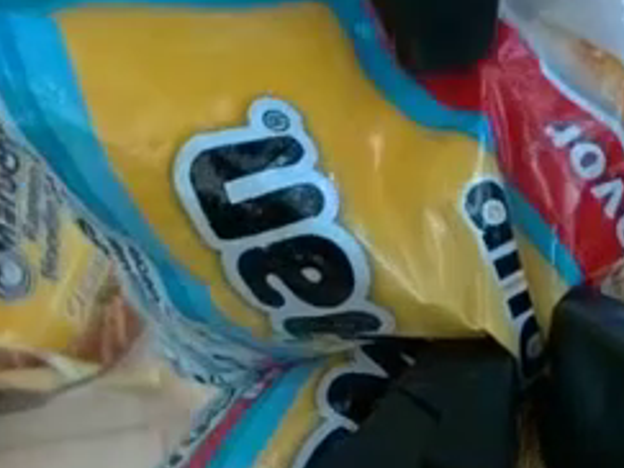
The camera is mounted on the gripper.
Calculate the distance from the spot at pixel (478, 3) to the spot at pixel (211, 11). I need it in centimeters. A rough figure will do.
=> 3 cm.
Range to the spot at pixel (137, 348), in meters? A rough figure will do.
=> 0.42 m.
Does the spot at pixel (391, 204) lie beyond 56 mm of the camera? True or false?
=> True.
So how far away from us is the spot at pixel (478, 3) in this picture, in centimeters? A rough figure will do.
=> 9 cm.
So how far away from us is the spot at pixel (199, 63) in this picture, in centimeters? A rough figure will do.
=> 10 cm.
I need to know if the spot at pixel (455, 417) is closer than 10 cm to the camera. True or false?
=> True.
